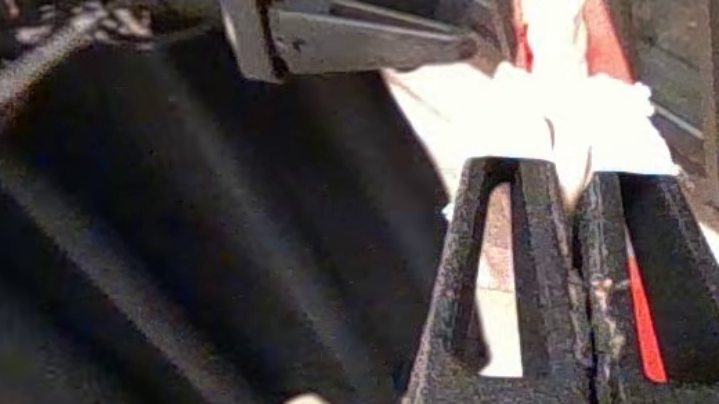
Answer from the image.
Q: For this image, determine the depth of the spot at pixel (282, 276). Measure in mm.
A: Roughly 642 millimeters.
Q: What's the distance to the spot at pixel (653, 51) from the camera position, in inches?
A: Roughly 39.9 inches.
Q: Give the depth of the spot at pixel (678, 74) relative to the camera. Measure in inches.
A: Roughly 38.9 inches.
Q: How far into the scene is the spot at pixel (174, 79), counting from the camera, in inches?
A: Roughly 21.1 inches.
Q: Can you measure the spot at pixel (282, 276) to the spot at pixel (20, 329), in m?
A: Roughly 0.166 meters.
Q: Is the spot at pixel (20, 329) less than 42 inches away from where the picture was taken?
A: Yes.
